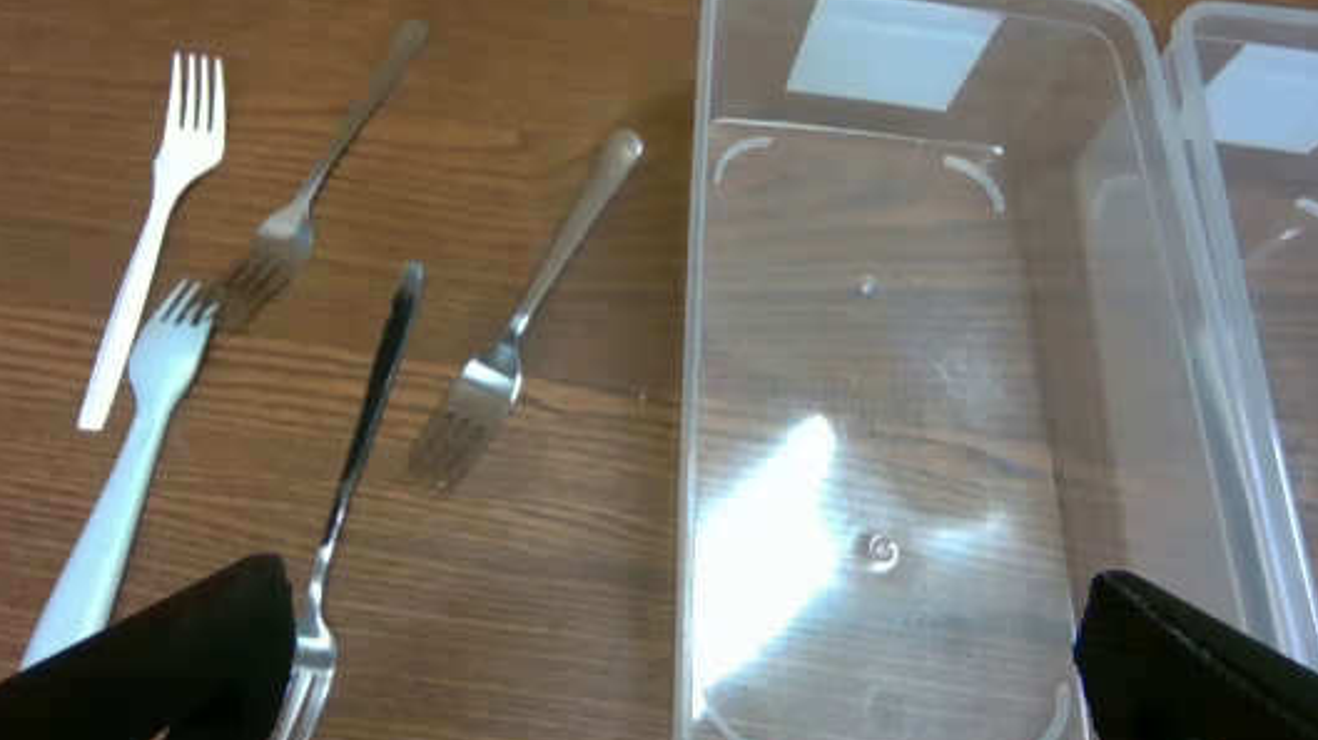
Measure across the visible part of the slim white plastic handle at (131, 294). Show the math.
Real span ≈ 10.9 cm
Opposite edges: (88, 428), (168, 185)
Span in the image = √((168 - 88)² + (428 - 185)²) = 256 px
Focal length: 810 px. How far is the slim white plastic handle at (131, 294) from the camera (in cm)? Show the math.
Distance = focal length · real span / span in the image = 810 · 10.9 / 256 = 34.5 cm
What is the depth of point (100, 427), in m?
0.312
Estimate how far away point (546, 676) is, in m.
0.296
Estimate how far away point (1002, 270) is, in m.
0.391
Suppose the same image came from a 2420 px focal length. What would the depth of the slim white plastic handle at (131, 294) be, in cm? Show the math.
Distance = focal length · real span / span in the image = 2420 · 10.9 / 256 = 103.0 cm
